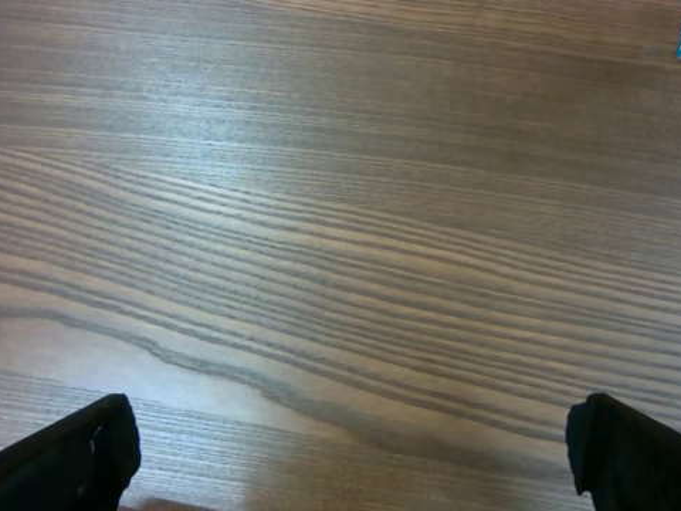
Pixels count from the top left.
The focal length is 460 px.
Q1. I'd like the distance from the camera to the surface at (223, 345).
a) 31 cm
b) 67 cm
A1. a

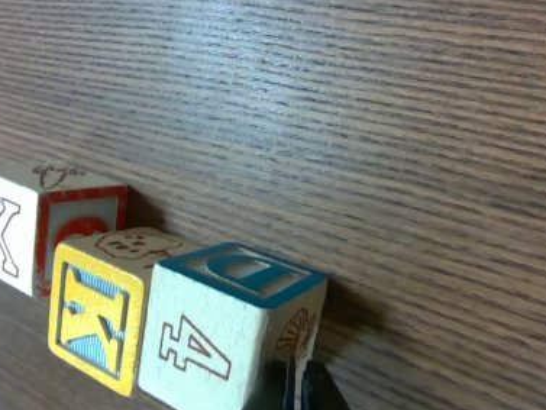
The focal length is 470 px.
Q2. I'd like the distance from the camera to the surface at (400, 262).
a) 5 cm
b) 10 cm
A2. b

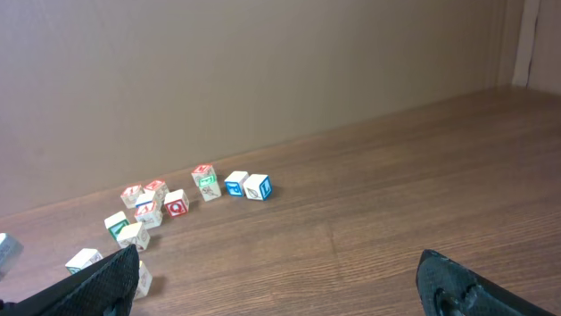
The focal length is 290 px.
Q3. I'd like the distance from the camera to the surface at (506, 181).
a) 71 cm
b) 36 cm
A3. b

